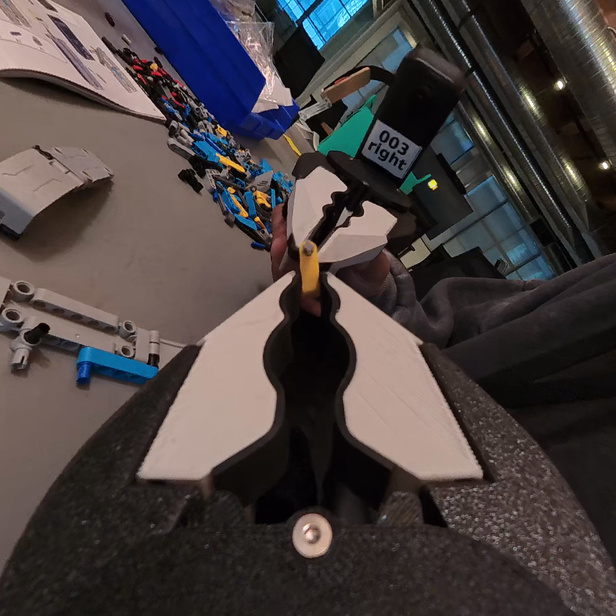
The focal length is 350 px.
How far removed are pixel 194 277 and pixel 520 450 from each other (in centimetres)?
25.2

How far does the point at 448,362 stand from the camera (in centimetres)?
8.8

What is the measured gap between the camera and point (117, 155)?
290 millimetres

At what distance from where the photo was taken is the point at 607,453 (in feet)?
0.68

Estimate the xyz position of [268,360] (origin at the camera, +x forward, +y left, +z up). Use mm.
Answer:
(90, 10, -14)

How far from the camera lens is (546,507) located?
0.06 meters

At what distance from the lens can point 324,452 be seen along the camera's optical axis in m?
0.24

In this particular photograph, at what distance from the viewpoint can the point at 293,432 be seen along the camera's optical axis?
230 mm

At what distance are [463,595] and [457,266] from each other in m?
1.63

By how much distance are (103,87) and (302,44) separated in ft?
12.27

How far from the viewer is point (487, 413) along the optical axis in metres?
0.07

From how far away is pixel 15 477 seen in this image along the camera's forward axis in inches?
4.96

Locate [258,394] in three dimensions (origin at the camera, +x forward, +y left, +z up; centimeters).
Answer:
(8.0, 1.1, -2.0)

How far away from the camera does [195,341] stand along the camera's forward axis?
0.777ft

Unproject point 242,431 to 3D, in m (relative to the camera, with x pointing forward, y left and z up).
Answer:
(0.071, 0.013, -0.025)

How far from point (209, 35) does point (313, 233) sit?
513 mm
